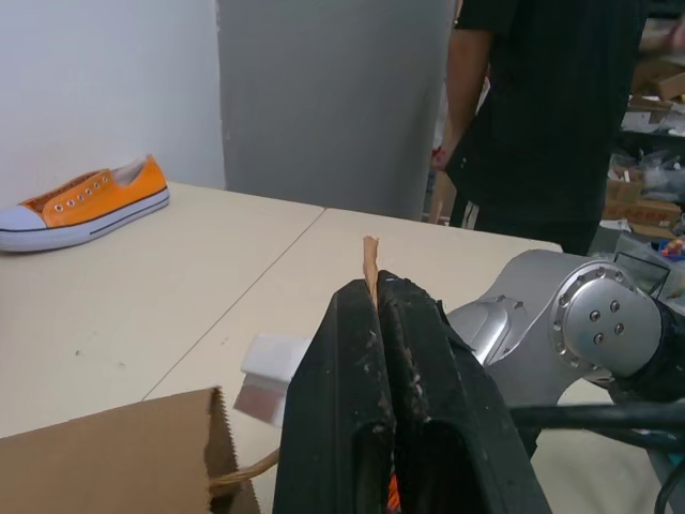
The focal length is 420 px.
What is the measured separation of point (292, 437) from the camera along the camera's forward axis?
61mm

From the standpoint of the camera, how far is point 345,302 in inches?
3.16

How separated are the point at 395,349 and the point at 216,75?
3.299ft

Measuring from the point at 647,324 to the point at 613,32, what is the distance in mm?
881

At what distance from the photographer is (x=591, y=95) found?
2.828 feet

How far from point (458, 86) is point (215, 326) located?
0.732 meters

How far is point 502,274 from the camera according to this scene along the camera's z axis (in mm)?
229

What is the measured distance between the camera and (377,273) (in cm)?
9.6

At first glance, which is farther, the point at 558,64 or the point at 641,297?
the point at 558,64

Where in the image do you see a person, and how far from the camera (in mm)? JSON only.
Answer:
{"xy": [557, 108], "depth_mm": 868}

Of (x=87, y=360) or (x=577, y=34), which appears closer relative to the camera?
(x=87, y=360)

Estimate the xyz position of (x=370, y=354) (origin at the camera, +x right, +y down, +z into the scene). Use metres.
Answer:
(0.004, 0.015, 0.066)

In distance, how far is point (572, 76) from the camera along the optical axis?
85.1cm

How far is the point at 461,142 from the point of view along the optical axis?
3.103ft

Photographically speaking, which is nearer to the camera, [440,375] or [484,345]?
[440,375]

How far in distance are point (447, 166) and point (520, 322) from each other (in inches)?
33.16

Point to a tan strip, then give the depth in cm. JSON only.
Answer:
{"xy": [370, 254], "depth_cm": 10.4}

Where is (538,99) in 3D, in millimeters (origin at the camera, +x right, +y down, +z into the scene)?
(399, -331, 867)

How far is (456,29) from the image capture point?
85.9cm
